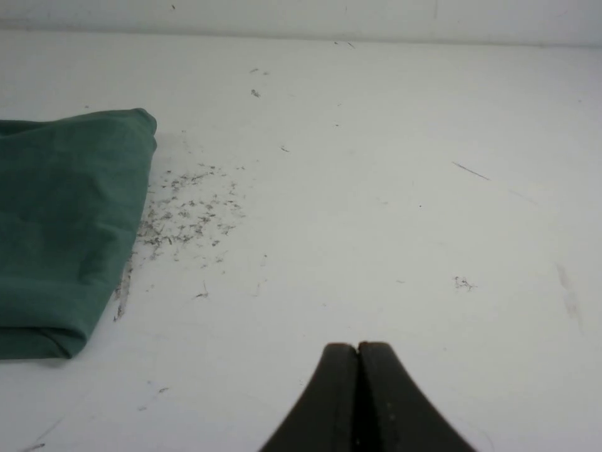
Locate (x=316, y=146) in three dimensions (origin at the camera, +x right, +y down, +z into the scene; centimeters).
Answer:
(1.4, -7.0, 50.6)

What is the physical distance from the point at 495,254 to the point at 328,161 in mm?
169

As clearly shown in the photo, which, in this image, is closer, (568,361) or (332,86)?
(568,361)

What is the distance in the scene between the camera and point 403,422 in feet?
0.27

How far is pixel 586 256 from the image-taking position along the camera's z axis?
378 millimetres

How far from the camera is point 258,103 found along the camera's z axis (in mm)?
581

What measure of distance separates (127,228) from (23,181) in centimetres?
7.3

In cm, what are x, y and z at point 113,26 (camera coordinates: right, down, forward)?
(-24.6, -26.3, 77.9)

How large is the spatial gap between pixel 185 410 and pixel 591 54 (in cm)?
68.6

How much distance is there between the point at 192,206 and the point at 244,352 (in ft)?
0.49

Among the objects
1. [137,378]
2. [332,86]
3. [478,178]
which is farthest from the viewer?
[332,86]

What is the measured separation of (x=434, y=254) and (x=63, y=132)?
0.26 m

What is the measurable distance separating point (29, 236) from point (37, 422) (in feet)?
0.39

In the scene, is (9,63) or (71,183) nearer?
(71,183)

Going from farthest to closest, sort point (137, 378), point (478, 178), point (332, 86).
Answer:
point (332, 86) > point (478, 178) > point (137, 378)

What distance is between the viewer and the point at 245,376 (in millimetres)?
296

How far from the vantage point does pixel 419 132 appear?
531 millimetres

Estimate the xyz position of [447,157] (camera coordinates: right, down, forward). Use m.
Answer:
(0.128, -0.060, 0.491)

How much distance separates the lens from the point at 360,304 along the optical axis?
339 mm

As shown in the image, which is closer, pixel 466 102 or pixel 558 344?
pixel 558 344

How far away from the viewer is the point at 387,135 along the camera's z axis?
525 mm

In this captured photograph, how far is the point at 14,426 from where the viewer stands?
0.27 metres

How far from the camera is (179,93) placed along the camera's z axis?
602mm
